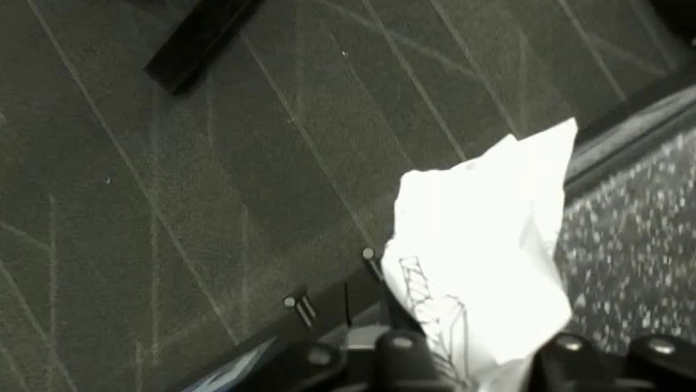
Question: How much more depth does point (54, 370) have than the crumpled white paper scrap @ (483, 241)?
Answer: 92.6 cm

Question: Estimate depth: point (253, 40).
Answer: 112.0 cm

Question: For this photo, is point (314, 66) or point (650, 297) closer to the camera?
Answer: Point (650, 297)

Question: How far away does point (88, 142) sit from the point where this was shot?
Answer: 109.8 cm

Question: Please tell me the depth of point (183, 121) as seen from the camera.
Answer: 110.4 cm

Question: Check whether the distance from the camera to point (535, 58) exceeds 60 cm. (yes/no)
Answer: Yes

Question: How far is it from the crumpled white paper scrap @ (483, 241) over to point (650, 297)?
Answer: 12.9 cm

